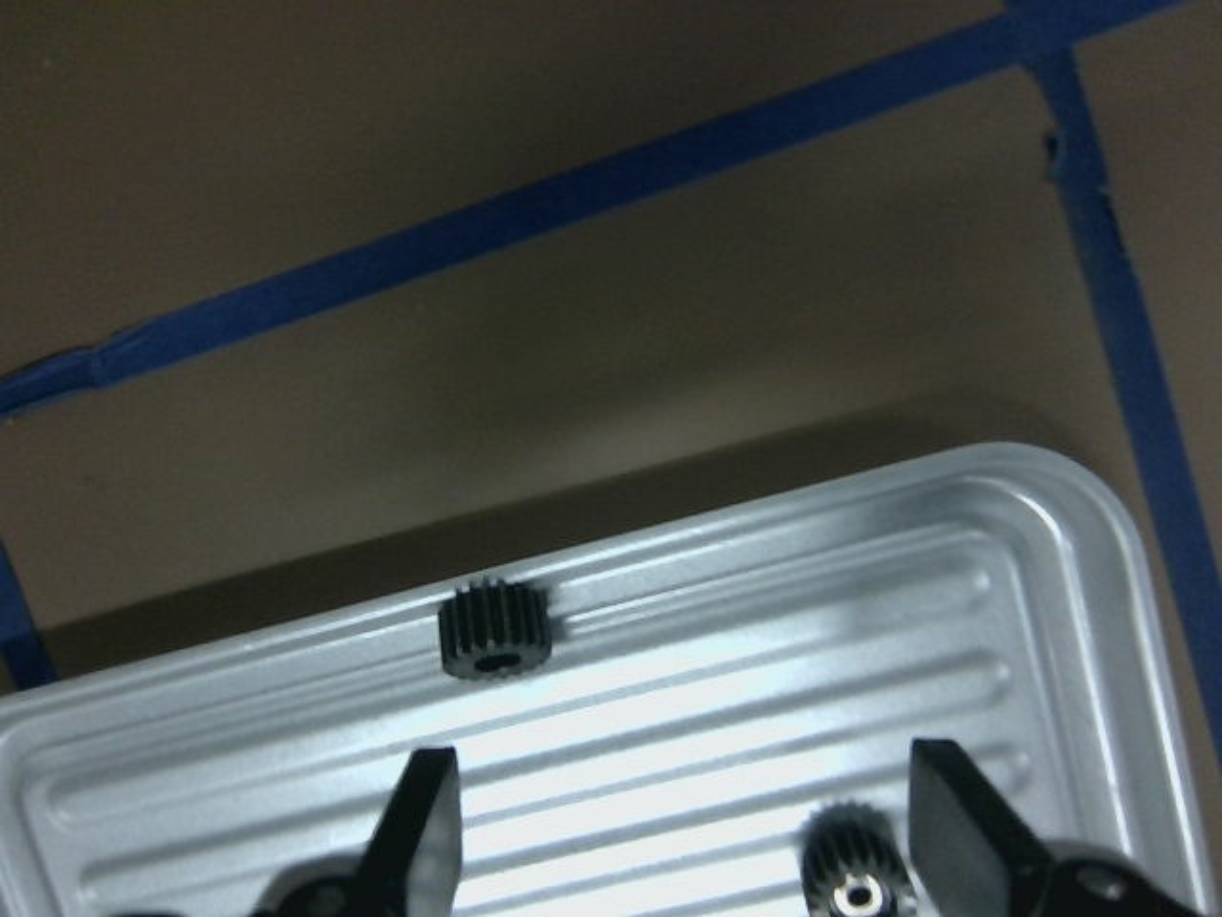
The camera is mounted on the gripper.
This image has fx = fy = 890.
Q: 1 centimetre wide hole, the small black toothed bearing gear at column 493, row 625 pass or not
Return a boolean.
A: False
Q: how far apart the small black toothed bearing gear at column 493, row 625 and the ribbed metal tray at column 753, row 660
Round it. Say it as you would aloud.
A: Five centimetres
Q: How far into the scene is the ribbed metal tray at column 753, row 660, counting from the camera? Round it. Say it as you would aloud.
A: Eighteen centimetres
